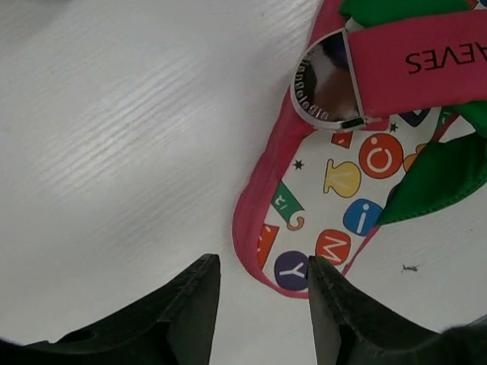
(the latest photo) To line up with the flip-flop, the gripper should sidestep right.
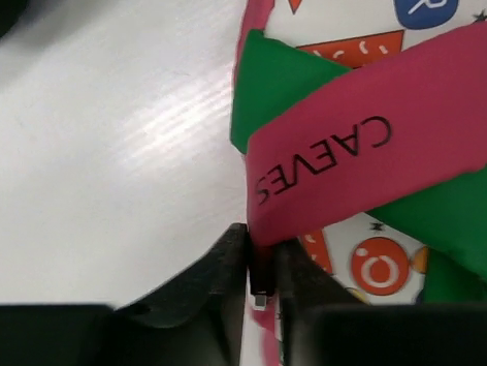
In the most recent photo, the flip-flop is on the right.
